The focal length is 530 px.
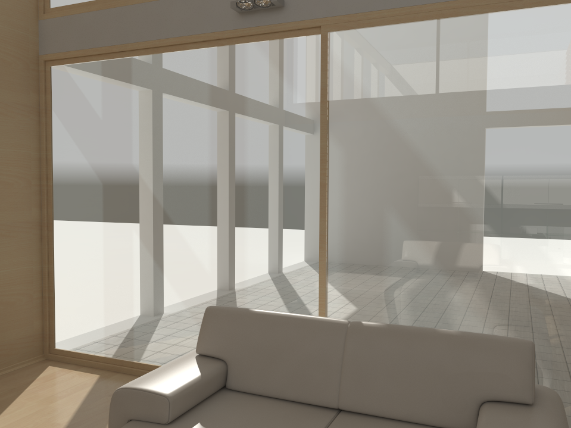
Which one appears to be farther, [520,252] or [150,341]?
[150,341]

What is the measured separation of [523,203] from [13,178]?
12.9 ft

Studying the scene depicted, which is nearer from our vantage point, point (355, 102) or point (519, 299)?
point (519, 299)

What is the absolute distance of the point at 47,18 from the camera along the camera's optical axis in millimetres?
4583

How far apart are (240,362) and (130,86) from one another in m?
2.52

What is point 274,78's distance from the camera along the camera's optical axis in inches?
148

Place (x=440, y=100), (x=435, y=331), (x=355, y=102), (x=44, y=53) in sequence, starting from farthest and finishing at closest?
(x=44, y=53), (x=355, y=102), (x=440, y=100), (x=435, y=331)

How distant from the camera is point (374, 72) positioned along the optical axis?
11.3ft

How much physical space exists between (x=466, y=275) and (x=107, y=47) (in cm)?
329

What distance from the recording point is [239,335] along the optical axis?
295 centimetres

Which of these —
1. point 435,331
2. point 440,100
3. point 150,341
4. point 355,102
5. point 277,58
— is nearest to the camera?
point 435,331

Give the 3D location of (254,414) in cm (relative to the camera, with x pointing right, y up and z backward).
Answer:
(-15, -99, -260)

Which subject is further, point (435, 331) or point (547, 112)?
point (547, 112)

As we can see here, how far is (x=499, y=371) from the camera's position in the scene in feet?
7.89

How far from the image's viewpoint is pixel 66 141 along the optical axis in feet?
15.0

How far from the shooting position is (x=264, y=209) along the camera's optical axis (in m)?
3.84

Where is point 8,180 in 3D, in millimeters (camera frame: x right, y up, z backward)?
(-2298, 282, -4392)

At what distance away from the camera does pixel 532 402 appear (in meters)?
2.34

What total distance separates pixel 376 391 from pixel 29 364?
3.37m

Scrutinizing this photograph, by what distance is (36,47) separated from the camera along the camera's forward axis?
181 inches

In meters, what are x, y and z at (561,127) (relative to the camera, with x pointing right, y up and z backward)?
(1.58, 0.50, -3.03)

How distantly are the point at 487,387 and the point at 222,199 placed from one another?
7.53 ft

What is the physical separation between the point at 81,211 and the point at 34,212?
18.1 inches
